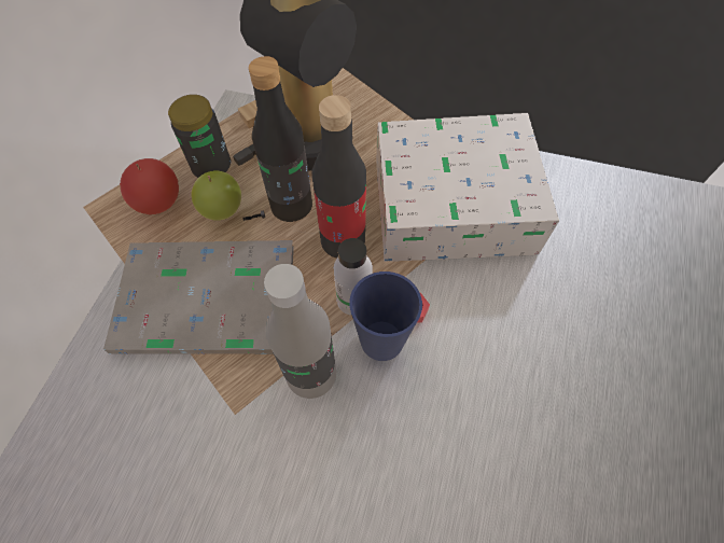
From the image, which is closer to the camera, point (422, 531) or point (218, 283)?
point (422, 531)

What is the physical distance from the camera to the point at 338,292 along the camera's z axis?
0.57m

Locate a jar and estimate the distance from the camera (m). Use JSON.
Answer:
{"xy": [198, 135], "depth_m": 0.631}

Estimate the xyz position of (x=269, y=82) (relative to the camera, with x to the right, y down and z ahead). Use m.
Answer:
(-0.093, -0.190, 0.491)

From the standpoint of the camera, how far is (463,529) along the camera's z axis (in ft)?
1.64

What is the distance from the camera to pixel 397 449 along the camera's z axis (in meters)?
0.54

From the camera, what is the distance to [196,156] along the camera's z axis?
26.12 inches

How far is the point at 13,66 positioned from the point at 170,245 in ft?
5.57

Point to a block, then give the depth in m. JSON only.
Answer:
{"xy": [248, 113], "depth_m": 0.756}

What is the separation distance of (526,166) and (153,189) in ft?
1.56

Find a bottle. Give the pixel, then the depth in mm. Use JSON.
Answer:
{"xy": [298, 334], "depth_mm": 419}

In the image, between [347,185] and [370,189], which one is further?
[370,189]

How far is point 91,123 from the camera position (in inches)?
63.09

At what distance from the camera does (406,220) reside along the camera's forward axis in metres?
0.58

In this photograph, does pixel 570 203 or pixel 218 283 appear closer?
pixel 218 283

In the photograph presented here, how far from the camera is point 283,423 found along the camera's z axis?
21.52 inches

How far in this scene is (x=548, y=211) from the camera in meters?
0.59

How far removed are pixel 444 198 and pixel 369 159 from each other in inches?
6.89

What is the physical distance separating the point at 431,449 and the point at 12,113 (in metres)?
1.85

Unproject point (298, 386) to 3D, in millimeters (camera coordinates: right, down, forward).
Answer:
(-67, 122, 519)

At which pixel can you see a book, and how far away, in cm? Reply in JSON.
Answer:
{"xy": [195, 297], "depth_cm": 60.4}
